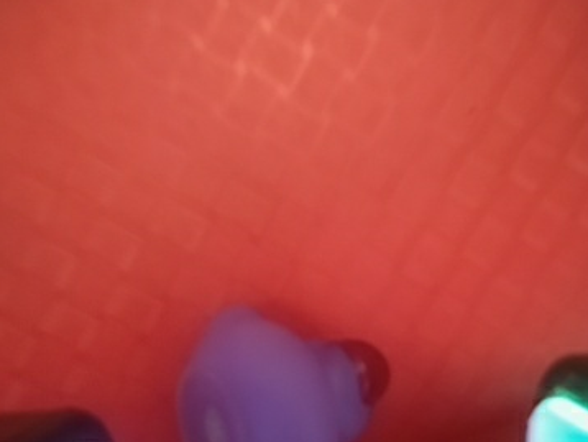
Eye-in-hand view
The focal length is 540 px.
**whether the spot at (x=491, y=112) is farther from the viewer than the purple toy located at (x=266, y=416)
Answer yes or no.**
yes

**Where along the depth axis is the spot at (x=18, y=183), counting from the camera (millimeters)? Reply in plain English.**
Relative to the camera, the spot at (x=18, y=183) sits at a depth of 92 millimeters.

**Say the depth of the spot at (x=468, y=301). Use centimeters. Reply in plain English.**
The spot at (x=468, y=301) appears at a camera distance of 9.7 centimeters.

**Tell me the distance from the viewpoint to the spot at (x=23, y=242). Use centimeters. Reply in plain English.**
Seen from the camera, the spot at (x=23, y=242) lies at a depth of 9.2 centimeters.

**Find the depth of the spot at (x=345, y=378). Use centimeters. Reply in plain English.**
From the lens, the spot at (x=345, y=378) is about 7.9 centimeters away.

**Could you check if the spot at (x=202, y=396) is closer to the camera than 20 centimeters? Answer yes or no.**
yes

